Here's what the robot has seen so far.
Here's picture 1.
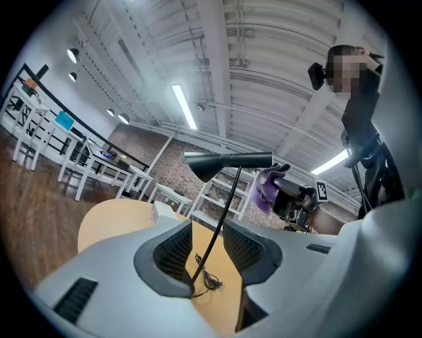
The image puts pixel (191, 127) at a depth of 8 feet.
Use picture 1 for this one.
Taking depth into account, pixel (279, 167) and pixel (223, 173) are 8 feet apart.
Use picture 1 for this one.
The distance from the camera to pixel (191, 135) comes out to 10 feet.
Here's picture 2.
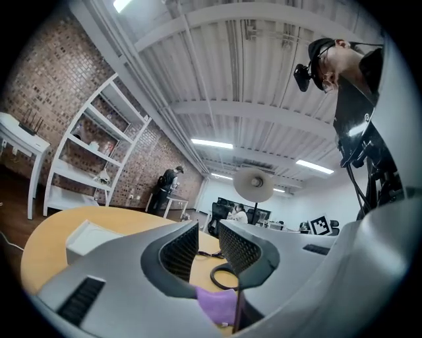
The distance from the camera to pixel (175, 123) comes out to 8 feet.
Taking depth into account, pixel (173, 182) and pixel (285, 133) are 10 feet apart.
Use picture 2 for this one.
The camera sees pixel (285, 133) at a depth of 7 feet.
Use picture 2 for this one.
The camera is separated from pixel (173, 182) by 8 feet.
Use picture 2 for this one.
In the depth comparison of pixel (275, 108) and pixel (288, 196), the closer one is pixel (275, 108).
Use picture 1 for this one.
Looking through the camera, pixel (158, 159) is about 11 feet away.
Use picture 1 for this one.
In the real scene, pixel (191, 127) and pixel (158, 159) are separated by 6 feet, point to point.
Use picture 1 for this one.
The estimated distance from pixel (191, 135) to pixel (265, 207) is 11 feet.
